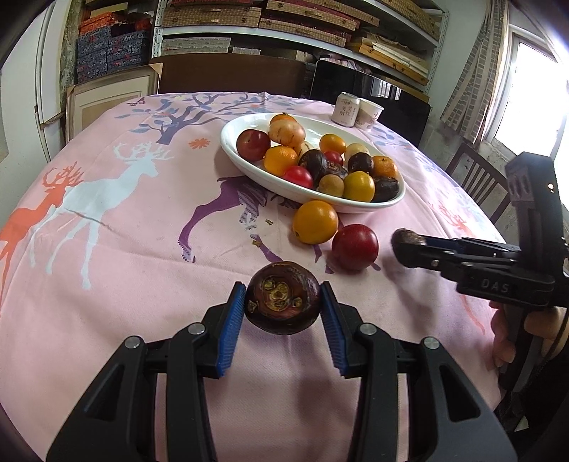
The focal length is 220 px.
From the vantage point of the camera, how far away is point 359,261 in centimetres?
16.5

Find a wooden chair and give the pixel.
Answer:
[477, 177]

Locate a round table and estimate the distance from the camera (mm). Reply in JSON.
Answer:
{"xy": [142, 213], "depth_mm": 172}

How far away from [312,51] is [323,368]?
154.3 cm

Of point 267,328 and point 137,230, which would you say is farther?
point 137,230

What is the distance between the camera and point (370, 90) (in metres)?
1.068

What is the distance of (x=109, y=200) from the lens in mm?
171

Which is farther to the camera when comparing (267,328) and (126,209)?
(126,209)

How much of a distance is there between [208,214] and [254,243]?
5.2cm

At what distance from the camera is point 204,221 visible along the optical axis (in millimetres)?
184

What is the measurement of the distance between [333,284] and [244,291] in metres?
0.079

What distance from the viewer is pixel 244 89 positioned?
101.7 centimetres

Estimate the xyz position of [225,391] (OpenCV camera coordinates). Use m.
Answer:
(-0.030, 0.086, 0.094)

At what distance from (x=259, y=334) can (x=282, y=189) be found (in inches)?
4.91

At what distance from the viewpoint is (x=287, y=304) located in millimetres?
105

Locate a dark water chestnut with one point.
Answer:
[282,297]

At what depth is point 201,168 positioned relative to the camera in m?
0.239

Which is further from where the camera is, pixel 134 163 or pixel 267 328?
pixel 134 163

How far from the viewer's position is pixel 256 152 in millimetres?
235

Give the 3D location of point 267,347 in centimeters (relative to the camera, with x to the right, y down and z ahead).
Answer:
(-0.9, 6.9, 12.0)
